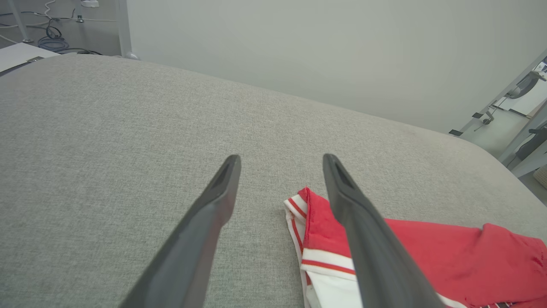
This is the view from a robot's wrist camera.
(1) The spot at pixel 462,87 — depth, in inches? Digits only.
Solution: 26.4
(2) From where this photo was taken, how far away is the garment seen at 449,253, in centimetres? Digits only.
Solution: 23.5
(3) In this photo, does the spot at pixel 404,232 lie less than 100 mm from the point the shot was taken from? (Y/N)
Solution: N
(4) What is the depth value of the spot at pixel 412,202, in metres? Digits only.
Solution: 0.280
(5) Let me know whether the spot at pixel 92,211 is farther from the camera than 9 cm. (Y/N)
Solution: Y
